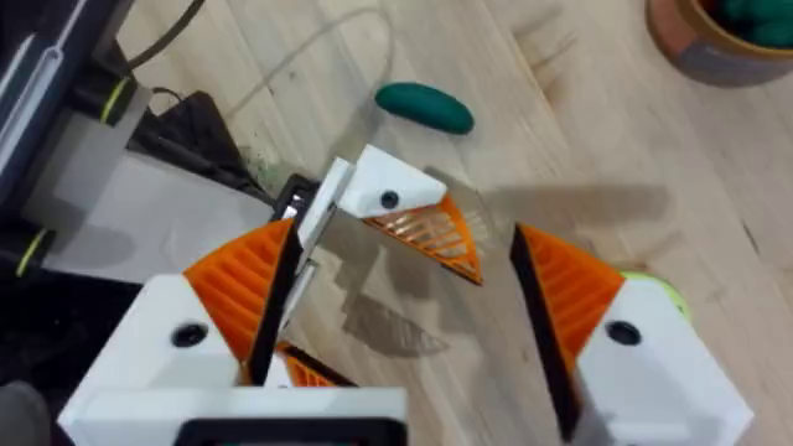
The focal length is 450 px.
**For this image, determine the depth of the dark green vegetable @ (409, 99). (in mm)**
About 392 mm from the camera.

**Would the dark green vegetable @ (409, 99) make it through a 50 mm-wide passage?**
yes

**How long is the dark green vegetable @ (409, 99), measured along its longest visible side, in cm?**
8.8 cm end to end.

